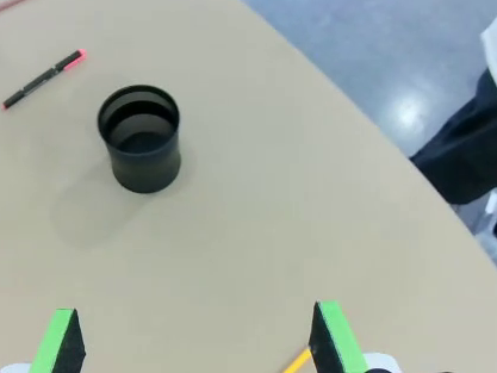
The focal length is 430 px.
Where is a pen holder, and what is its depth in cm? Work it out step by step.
Pixel: (137, 119)
Edge pixels: (137, 85), (140, 192)
Apparent size = √((140 − 137)² + (192 − 85)²) = 107 px
Physical size ≈ 11.9 cm
Distance from the camera = focal length × physical size / apparent size = 430 × 11.9 / 107 = 47.8 cm
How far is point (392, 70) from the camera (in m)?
1.741
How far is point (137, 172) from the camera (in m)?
0.447
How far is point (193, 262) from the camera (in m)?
0.467
